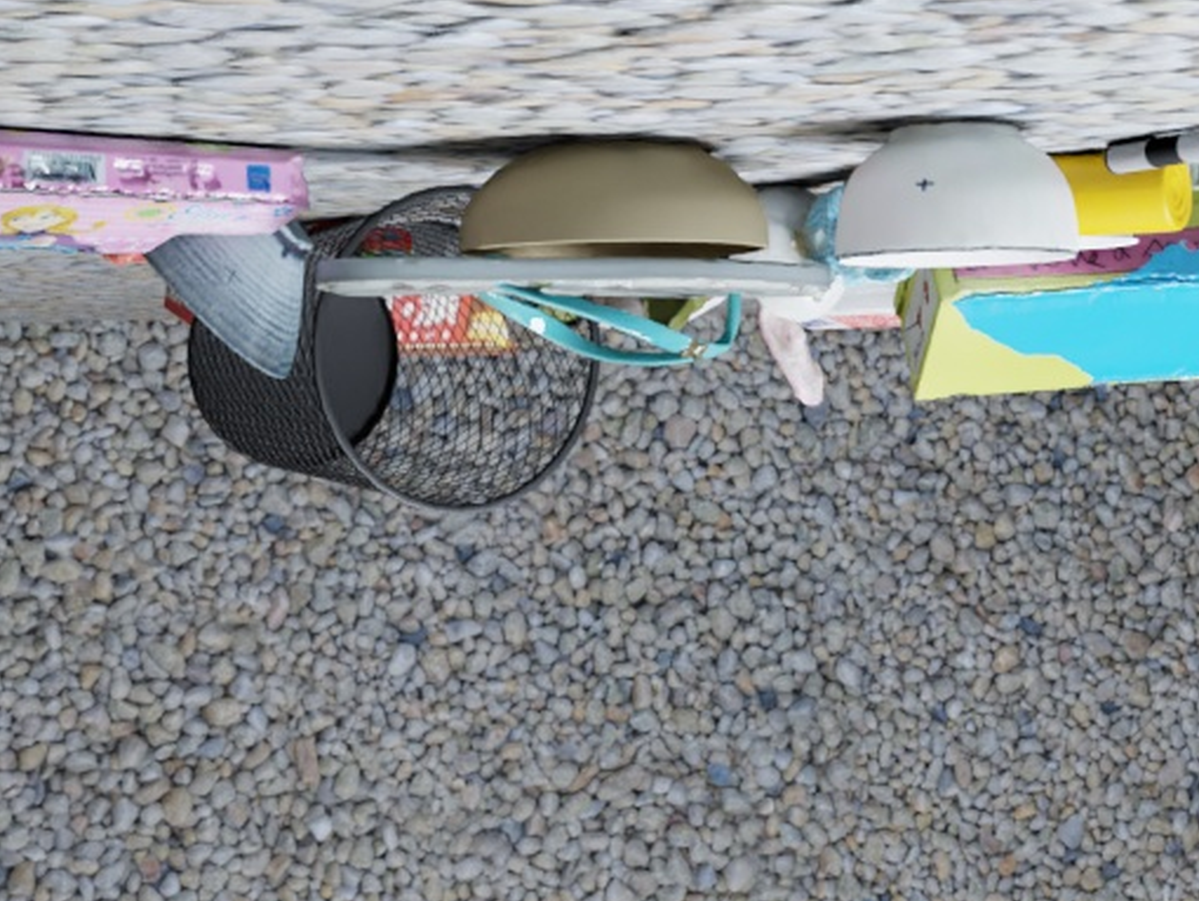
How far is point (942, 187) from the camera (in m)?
0.97
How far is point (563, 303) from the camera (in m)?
1.04
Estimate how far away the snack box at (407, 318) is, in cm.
153.2
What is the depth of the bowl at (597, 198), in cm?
105.6
